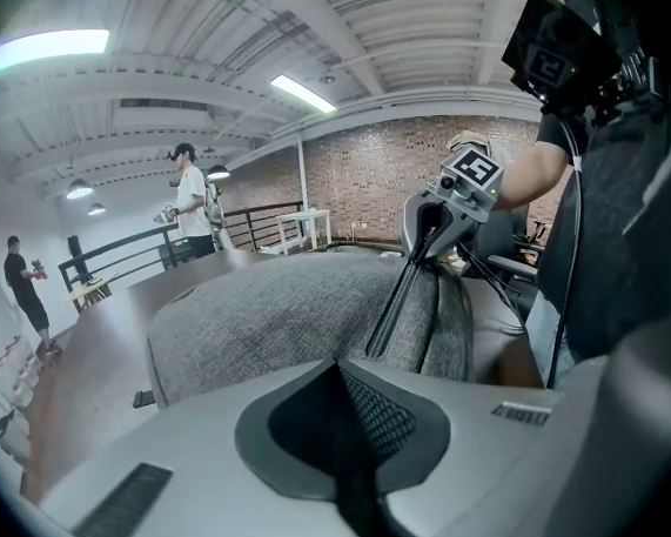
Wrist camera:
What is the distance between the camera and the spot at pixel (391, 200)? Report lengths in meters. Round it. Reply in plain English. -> The estimated depth of the spot at pixel (391, 200) from the camera is 3.2 meters.
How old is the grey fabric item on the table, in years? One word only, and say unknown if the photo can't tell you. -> Unknown
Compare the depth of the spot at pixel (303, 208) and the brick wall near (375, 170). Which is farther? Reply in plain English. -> Of the spot at pixel (303, 208) and the brick wall near (375, 170), the one farther from the camera is the spot at pixel (303, 208).
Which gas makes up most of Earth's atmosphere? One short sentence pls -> Nitrogen makes up most of Earth's atmosphere.
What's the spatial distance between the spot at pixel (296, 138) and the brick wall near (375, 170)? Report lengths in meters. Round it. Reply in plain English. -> From the spot at pixel (296, 138) to the brick wall near (375, 170) it is 2.0 meters.
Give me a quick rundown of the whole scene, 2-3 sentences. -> A grey fabric item, possibly a bag, lies on a table in front of the camera, with a gripper carrying a black-and-white square marker at its far side and a person in dark clothing on the right. Two other people stand further back on the left near a dark railing. The room has a white ceiling with lights and exposed beams, and a brick wall at the back.
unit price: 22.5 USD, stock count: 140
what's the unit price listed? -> The unit price is 22.5 USD.
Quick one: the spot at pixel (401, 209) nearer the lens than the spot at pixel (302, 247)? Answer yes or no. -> Yes.
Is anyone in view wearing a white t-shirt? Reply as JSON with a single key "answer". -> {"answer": "yes"}
